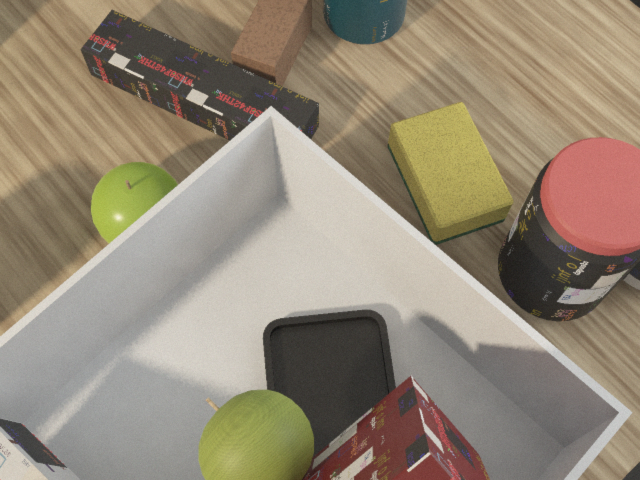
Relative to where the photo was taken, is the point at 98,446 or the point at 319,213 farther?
the point at 319,213

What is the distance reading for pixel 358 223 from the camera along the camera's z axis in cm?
58.5

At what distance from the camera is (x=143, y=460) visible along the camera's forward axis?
1.926 feet

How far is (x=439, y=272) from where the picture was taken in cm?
53.8

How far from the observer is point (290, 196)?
2.144 ft

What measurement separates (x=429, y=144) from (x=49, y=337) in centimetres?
31.7

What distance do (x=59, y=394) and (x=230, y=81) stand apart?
276 mm

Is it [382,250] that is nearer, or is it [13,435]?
[13,435]

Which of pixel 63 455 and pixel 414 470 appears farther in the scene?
pixel 63 455

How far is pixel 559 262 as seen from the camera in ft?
1.778

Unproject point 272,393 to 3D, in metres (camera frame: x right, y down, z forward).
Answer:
(-0.028, 0.091, 0.492)

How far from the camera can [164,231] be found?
1.842 feet

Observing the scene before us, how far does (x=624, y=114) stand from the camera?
2.323 ft

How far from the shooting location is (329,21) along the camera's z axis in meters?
0.727

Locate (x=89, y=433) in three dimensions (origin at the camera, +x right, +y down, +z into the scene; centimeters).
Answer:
(-16.4, 13.8, 59.4)

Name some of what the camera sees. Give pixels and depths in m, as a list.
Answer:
- jar [575,231]: 0.511 m

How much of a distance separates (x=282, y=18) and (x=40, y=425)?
37.1 centimetres

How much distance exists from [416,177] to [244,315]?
0.555ft
